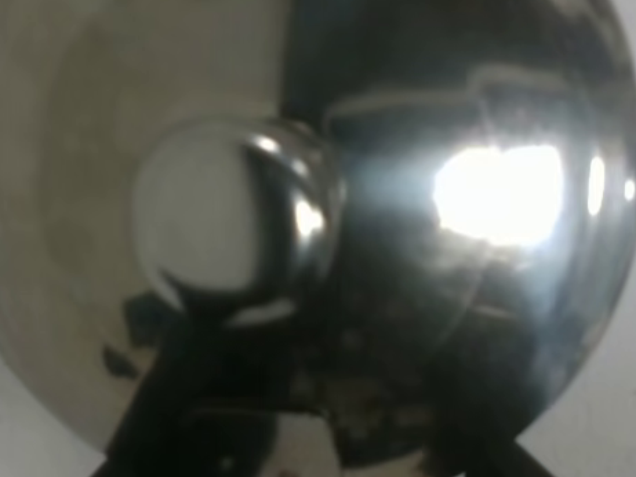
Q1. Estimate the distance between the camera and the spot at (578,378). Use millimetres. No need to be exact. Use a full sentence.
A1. Looking through the camera, the spot at (578,378) is about 179 mm away.

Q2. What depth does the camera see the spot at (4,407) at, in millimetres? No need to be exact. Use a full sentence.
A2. By my estimate, the spot at (4,407) is 209 mm from the camera.

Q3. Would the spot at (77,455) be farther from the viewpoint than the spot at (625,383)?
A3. yes

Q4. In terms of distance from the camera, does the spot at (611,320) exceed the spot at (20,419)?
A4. no

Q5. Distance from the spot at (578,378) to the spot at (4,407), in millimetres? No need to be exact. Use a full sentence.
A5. The straight-line distance between the spot at (4,407) and the spot at (578,378) is 138 mm.

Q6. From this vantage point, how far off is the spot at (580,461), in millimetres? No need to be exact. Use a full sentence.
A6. The photo places the spot at (580,461) at a depth of 183 mm.

